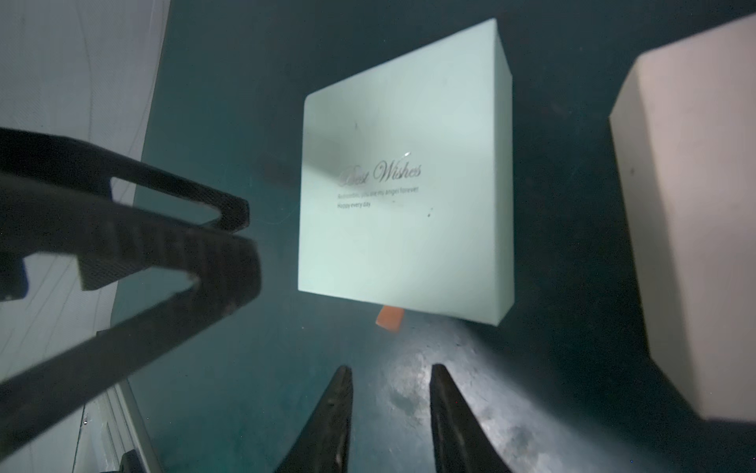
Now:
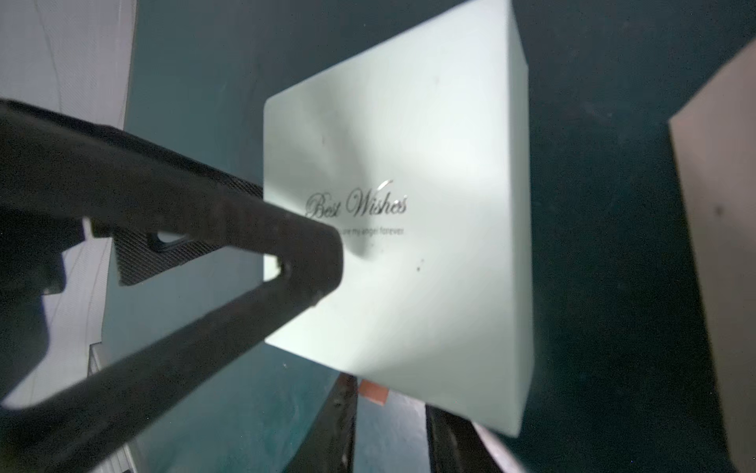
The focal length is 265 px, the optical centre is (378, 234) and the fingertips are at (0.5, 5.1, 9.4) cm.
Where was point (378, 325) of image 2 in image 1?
[397, 262]
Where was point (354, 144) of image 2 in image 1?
[380, 130]
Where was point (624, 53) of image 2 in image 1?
[580, 68]
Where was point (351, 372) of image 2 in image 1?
[374, 300]
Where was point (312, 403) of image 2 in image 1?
[328, 357]
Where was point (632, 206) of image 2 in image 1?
[585, 178]
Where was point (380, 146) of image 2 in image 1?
[401, 128]
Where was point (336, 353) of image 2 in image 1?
[362, 288]
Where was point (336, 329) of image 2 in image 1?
[364, 268]
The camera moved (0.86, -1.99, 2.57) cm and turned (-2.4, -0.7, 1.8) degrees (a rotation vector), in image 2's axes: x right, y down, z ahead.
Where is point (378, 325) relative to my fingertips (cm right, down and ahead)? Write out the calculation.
In image 1: (397, 262)
Lens distortion: small
Corrected for the turn = (397, 262) rotated by (2.4, 0.7, -1.8) degrees = (401, 250)
Shift in y = 250 - 325 = -75 px
Pixels from centre = 250 - 234 = 16 px
Depth = (focal length · move down - pixels from centre · move ahead) / shift = (265 · (-1.99) - 16 · 2.57) / (-75) = (-527.35 - 41.12) / (-75) = -568.47 / (-75) = 7.6 cm
Right of the camera ≈ 0.0 cm
Down from the camera ≈ 2.4 cm
Offset = (right, down, depth) - fingertips = (0.0, 2.4, 7.6) - (0.5, 5.1, 9.4) = (-0.5, -2.7, -1.8) cm
Between the fingers? no
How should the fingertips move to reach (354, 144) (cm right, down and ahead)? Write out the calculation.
In image 1: (380, 130)
Lens distortion: small, but non-square pixels can throw off triangulation
Depth ≈ 8.3 cm
Right of the camera ≈ -0.7 cm
Down from the camera ≈ -2.6 cm
Offset = (right, down, depth) - fingertips = (-0.7, -2.6, 8.3) - (0.5, 5.1, 9.4) = (-1.2, -7.7, -1.1) cm
Between the fingers? no
